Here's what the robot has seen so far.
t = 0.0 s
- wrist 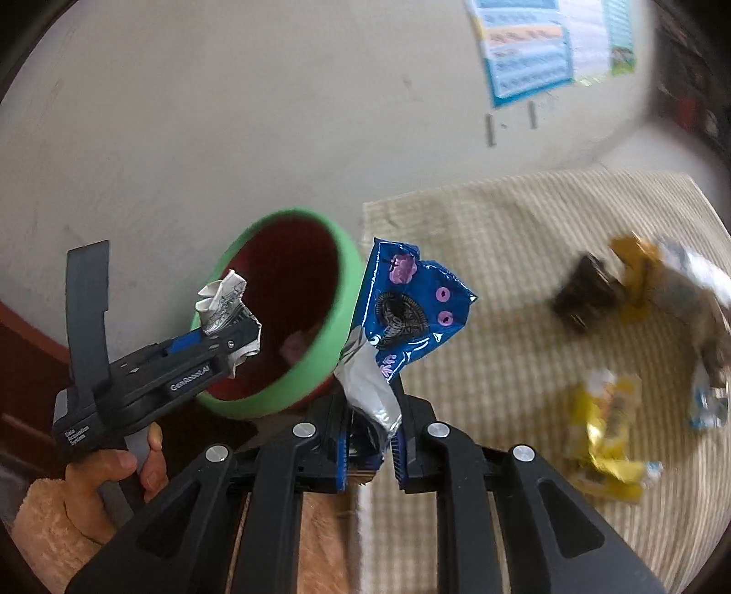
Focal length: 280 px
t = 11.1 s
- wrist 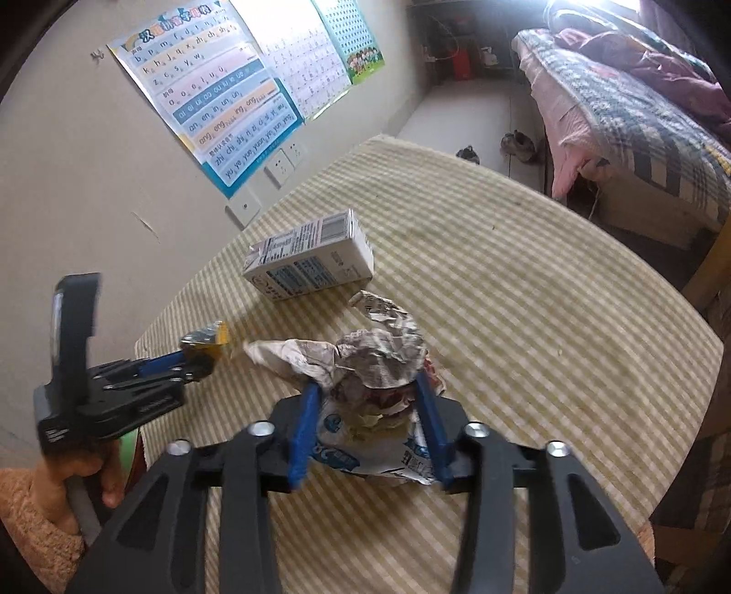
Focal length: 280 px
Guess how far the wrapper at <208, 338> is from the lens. about 22.0 centimeters
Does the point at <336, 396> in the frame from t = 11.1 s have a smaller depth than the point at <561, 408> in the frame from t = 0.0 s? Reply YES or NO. YES
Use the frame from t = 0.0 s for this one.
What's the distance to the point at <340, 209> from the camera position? about 49.5 centimeters
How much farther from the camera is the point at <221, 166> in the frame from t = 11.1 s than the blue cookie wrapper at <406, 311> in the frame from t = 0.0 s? 45.1 centimeters
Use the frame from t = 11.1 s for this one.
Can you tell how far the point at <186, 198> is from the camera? about 52.0 centimeters
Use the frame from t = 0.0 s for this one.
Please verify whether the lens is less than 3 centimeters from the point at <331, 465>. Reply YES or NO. NO
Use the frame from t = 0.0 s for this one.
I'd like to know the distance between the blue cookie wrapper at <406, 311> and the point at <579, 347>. about 15.0 centimeters
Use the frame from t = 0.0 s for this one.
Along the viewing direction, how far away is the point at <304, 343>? about 40.9 centimeters
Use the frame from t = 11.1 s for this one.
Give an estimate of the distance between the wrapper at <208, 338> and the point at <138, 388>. about 8.3 centimeters
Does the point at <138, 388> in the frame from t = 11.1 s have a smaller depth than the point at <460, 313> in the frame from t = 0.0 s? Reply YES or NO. NO
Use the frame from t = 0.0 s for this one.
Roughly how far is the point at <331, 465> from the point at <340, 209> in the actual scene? about 48.5 centimeters
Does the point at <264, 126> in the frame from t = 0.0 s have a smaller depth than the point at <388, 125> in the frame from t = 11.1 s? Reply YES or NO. YES
